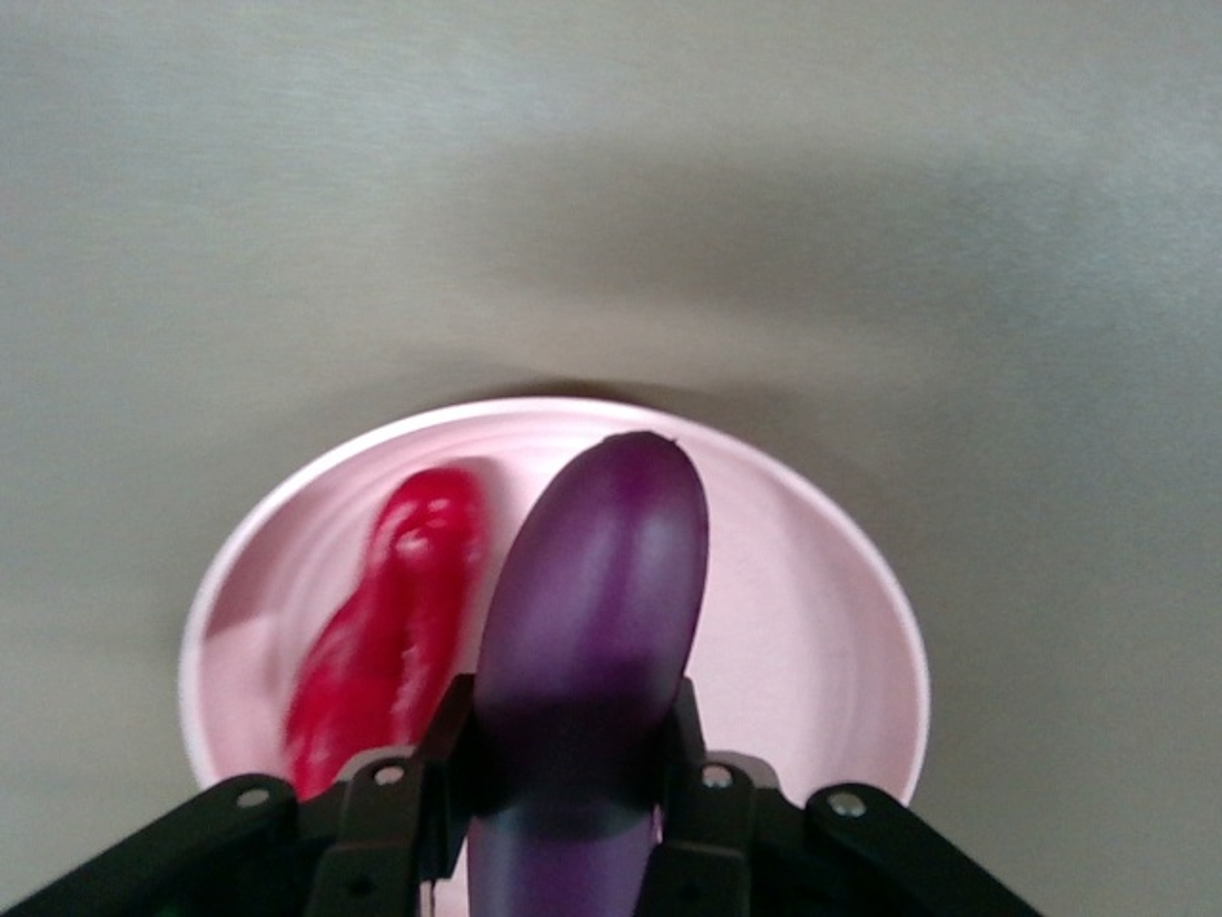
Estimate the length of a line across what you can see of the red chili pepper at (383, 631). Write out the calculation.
Physical span ≈ 3.1 cm
Opposite edges: (340, 610), (451, 665)
Span in the image = √((451 − 340)² + (665 − 610)²) = 124 px
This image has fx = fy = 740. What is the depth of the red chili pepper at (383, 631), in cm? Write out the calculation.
Distance = focal length × physical span / span in the image = 740 × 3.1 / 124 = 18.5 cm
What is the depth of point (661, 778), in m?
0.134
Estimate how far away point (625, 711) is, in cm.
12.6
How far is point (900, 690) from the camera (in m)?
0.196
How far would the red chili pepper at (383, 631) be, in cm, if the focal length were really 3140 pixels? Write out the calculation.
Distance = focal length × physical span / span in the image = 3140 × 3.1 / 124 = 78.5 cm
